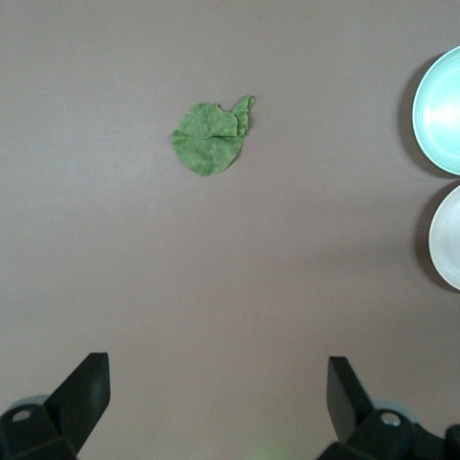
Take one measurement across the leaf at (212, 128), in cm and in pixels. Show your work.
Real span ~ 10.1 cm
Endpoints: (185, 115), (241, 143)
Span in the image = sqrt((241 - 185)**2 + (143 - 115)**2) = 63 px
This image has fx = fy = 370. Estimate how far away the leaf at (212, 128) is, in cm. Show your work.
Distance = focal length * real span / span in the image = 370 * 10.1 / 63 = 59.3 cm
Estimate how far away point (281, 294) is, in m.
0.637
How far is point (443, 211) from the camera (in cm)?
59.8
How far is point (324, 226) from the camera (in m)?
0.617
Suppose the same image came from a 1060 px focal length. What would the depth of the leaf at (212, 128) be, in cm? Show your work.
Distance = focal length * real span / span in the image = 1060 * 10.1 / 63 = 169.9 cm
